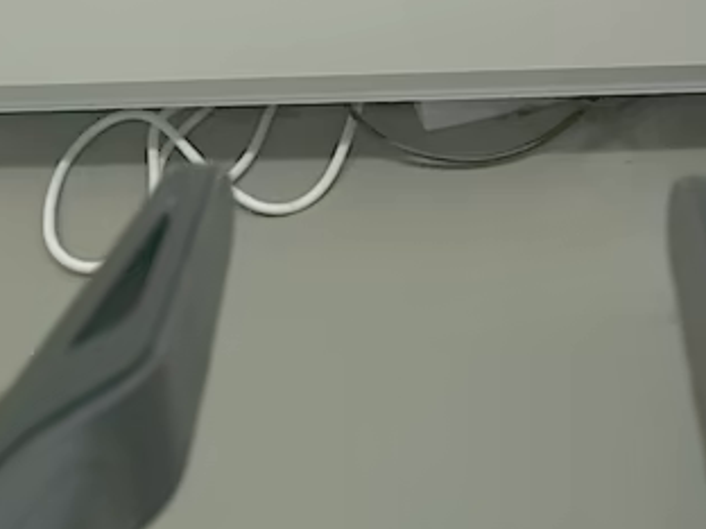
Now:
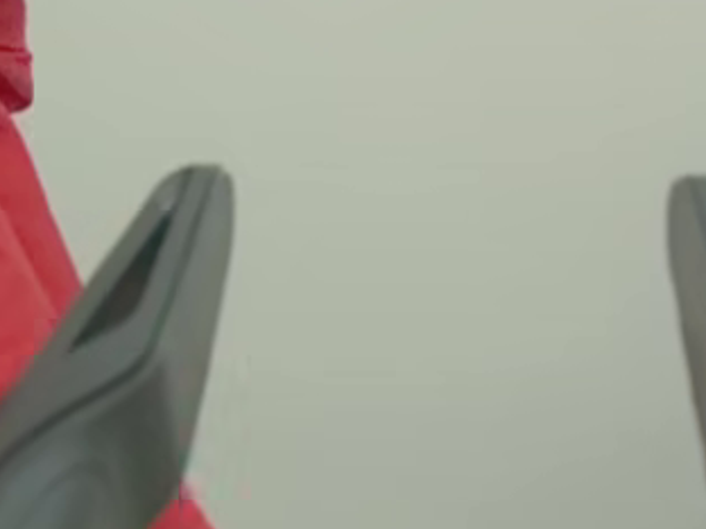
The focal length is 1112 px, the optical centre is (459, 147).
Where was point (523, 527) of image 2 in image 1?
[309, 30]
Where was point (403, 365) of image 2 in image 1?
out of view
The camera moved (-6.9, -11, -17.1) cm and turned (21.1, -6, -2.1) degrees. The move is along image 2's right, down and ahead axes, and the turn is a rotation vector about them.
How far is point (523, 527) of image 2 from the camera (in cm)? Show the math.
Match in image 1: (309, 30)
Lens distortion: small
Without the rotation = (309, 30) rotated by (-21.1, 6, 2.1) degrees = (422, 443)
Shift in x = 422 - 523 = -101 px
Pixels from centre = 422 - 459 = -37 px
Depth = (focal length × move right - pixels from centre × move ahead) / shift = (1112 × (-6.9) - (-37) × (-17.1)) / (-101) = (-7672.8 - 632.7) / (-101) = -8305.5 / (-101) = 82.2 cm
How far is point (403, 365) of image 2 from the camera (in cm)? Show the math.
Match in image 1: out of view, so can't triangulate
Estimated depth ≈ 79.9 cm
